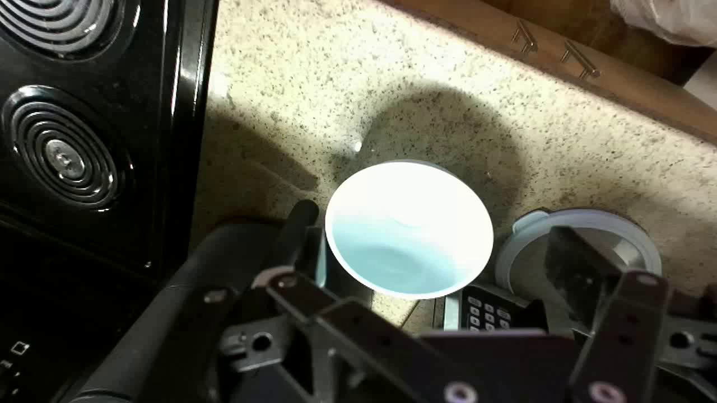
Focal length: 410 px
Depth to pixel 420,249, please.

Roughly 52.1 centimetres

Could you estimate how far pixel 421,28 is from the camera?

Roughly 41.1 centimetres

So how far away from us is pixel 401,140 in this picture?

Roughly 47.8 centimetres

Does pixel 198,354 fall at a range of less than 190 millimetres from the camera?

Yes

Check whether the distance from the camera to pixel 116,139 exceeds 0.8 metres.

No

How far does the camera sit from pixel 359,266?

Roughly 50.1 centimetres

